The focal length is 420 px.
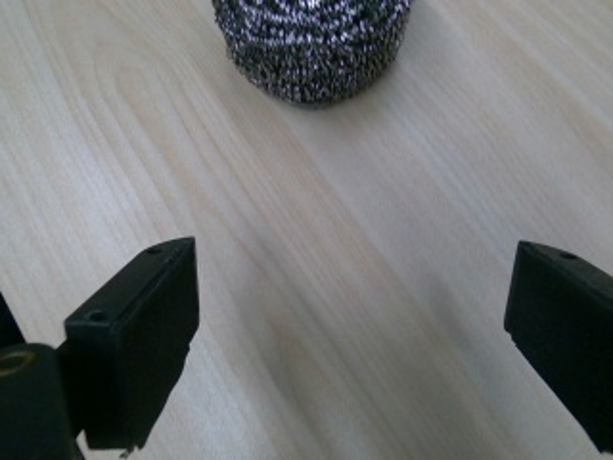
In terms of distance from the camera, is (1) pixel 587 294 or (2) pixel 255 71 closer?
(1) pixel 587 294

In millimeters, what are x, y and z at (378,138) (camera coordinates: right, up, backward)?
(24, 30, -137)

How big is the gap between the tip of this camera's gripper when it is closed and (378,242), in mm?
22

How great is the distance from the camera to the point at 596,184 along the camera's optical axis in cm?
12.9

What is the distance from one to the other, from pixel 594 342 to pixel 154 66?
150 millimetres

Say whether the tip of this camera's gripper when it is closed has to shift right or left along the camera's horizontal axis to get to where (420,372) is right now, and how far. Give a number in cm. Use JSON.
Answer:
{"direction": "right", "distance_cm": 2.4}

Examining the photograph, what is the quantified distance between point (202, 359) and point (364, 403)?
0.051 meters

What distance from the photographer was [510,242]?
0.128 meters

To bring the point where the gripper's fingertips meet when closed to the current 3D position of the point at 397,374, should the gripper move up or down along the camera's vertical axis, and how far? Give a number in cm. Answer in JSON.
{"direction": "down", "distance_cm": 3.4}

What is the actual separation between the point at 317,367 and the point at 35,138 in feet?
0.405

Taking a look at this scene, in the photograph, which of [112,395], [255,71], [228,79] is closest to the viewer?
[112,395]

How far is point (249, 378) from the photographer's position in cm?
12.5

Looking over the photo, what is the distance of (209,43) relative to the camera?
148 mm

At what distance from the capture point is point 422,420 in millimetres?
120

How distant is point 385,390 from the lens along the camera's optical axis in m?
0.122

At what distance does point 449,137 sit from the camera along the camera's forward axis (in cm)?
13.5

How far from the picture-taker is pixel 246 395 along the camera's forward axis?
0.408 feet

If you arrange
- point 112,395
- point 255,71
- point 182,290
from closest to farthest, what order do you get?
point 112,395 → point 182,290 → point 255,71

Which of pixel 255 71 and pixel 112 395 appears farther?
pixel 255 71

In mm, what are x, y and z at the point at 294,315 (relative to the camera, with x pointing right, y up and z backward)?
(-4, -26, -128)

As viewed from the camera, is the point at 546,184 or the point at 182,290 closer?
the point at 182,290

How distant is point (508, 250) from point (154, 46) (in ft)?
0.455

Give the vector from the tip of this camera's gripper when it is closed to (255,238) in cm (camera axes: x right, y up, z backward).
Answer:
(-2.6, 0.6, -2.1)

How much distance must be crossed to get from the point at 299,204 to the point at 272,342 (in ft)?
0.144

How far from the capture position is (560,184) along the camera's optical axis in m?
0.130

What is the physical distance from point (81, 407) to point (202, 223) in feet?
0.250

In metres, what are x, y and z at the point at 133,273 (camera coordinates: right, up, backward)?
(-0.033, -0.008, -0.079)
